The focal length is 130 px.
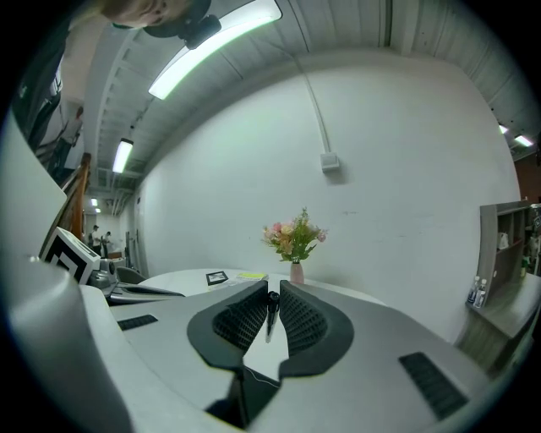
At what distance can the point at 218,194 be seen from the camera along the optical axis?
96.3 centimetres

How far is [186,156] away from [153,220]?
128.3 centimetres

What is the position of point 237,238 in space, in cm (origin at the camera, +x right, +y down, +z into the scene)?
(-24.0, 14.7, 86.6)

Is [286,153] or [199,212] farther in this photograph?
[199,212]

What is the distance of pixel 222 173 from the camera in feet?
3.128

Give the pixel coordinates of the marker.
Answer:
[271, 315]

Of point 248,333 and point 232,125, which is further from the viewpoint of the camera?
point 232,125

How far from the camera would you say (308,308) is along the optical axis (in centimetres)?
6.5

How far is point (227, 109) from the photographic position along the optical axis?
0.999 metres

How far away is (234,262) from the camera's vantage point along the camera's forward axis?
0.874m

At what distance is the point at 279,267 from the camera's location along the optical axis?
73.0 centimetres

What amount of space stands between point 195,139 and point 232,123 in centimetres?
56.0

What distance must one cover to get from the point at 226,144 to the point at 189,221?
0.800 m

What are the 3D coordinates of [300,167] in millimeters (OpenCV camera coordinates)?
(161, -287, 697)

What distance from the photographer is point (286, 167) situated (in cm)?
73.2

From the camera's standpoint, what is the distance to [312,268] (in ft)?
2.124

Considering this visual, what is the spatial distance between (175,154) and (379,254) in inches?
90.19

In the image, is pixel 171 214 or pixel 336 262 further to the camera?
pixel 171 214
